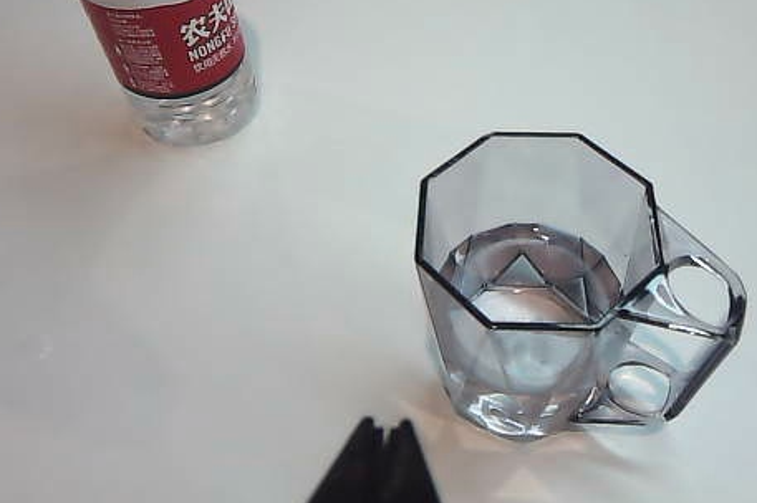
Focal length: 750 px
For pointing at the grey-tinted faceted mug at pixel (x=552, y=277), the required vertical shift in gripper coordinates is down.
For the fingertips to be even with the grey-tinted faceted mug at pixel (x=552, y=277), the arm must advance 18 cm.
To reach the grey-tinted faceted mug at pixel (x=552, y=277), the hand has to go right.
